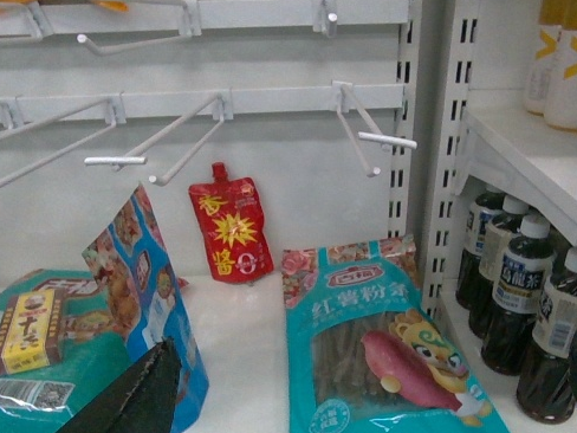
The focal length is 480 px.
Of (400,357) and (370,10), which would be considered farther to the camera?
(370,10)

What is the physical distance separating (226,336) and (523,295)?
365mm

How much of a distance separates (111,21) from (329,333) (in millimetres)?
426

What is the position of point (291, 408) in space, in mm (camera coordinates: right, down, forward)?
(3, 192, 465)

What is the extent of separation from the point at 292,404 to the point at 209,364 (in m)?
0.133

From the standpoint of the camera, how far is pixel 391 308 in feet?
1.821

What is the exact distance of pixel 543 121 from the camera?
0.566 metres

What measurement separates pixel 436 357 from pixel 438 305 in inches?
11.74

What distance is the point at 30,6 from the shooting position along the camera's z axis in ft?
1.811

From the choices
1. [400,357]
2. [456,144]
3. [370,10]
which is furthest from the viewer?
[456,144]

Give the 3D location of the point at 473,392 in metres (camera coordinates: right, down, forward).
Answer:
(0.185, 0.176, 0.453)

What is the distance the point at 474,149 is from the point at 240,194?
1.040 feet

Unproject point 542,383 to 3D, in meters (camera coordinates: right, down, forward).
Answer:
(0.279, 0.184, 0.490)

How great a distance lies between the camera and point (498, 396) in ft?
1.797

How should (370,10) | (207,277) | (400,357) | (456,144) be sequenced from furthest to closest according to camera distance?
(207,277)
(456,144)
(370,10)
(400,357)

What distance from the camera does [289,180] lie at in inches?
26.97

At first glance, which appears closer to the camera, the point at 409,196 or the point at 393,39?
the point at 393,39

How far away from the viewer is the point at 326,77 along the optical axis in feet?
2.025

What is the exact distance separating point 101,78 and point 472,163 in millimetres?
472

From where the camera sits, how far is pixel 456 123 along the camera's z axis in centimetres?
65.0

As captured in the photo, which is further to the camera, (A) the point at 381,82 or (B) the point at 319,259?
(B) the point at 319,259

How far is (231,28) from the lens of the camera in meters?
0.591

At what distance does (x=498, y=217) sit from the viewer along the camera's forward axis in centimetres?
60.3
